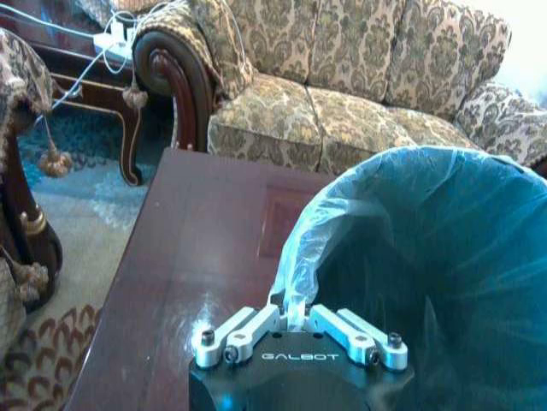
| the point at (326,90) depth estimate (cm) | 166.3 |
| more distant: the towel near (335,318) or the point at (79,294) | Not in the image. |
| measured distance the point at (86,205) to the bin near (427,274) (cm) | 142.2 |
